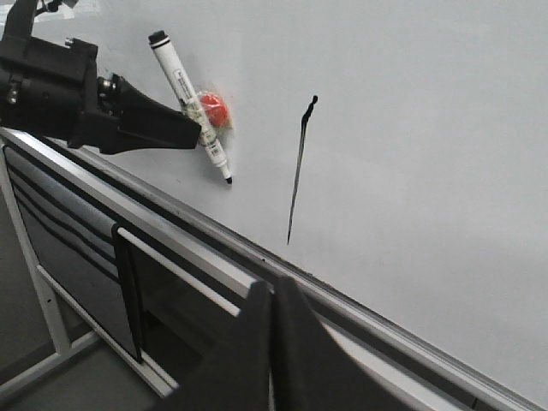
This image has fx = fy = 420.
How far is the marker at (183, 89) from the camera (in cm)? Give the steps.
Physical span ≈ 13.5 cm
Edge pixels: (155, 32), (229, 183)
Apparent span = √((229 - 155)² + (183 - 32)²) = 168 px
Depth = focal length × physical span / apparent span = 420 × 13.5 / 168 = 33.8 cm
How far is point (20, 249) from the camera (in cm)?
103.4
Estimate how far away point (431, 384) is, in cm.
31.9
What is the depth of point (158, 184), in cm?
46.6
